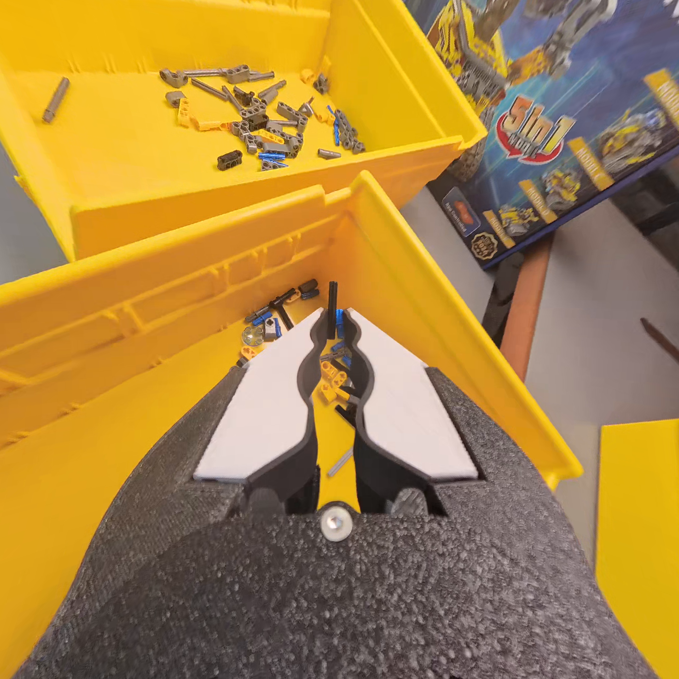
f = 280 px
Depth estimate for the yellow bin at (x=441, y=330), please.
=> Approx. 181 mm.
Please report the distance between the lens and the point at (x=351, y=480).
=> Approx. 209 mm.
From the camera's point of view, is the printed toy box at (x=551, y=128) or the point at (x=390, y=485) farther away?
=> The printed toy box at (x=551, y=128).
is the camera less than 130 mm away from the point at (x=301, y=89)
=> No.
